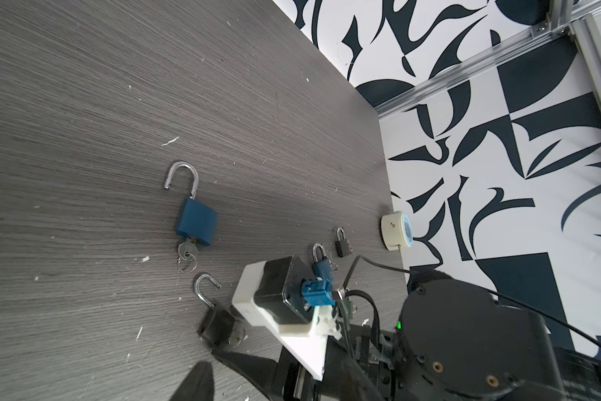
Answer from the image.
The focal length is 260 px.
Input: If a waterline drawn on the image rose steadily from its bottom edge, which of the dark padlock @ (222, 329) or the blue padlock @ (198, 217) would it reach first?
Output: the dark padlock
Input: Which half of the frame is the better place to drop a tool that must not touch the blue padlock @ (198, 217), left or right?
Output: right
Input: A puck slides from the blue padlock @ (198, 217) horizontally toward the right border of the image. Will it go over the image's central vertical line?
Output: yes
